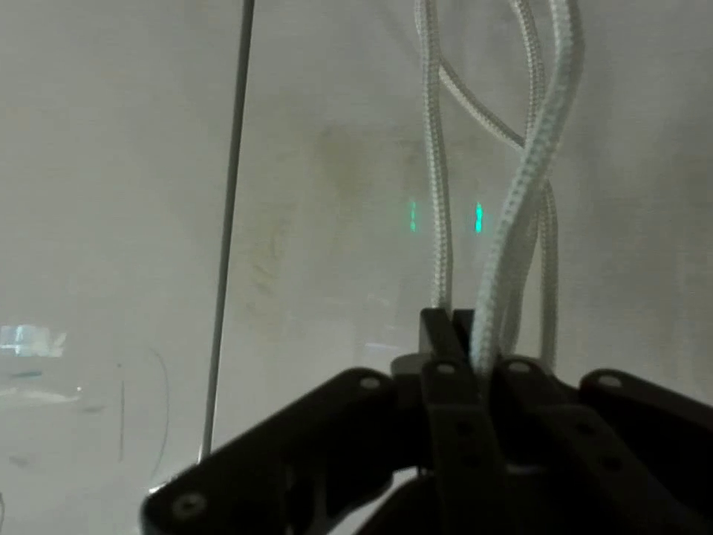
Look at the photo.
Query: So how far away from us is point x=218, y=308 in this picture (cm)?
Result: 30.1
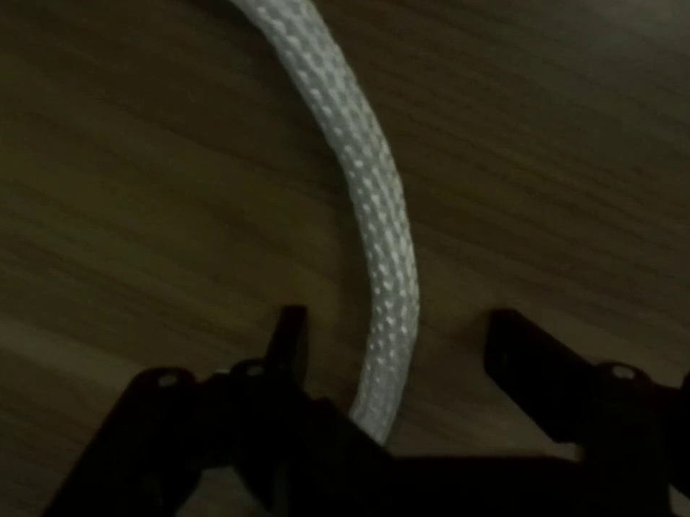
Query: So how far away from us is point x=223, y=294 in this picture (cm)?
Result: 16.0
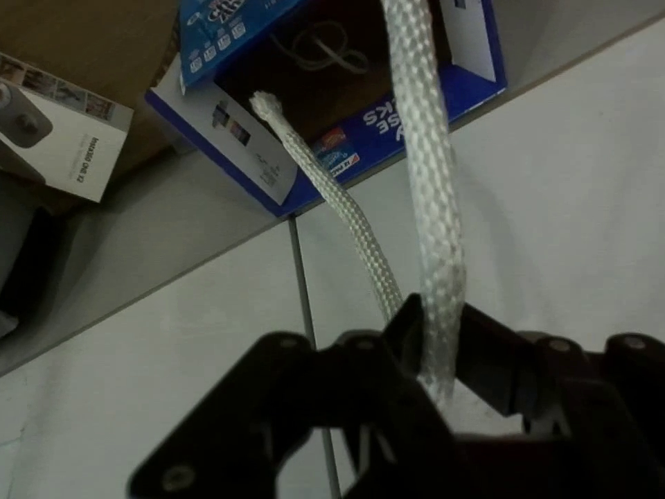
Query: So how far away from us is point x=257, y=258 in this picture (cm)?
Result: 47.4
